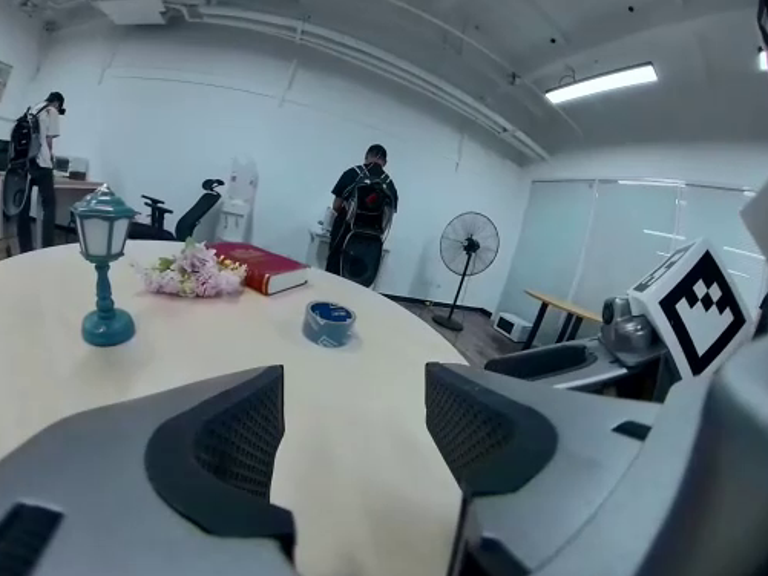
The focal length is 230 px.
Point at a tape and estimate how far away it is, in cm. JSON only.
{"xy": [328, 324], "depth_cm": 37.4}
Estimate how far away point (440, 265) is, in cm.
337.9
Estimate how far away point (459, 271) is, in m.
2.92
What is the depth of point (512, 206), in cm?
357.8
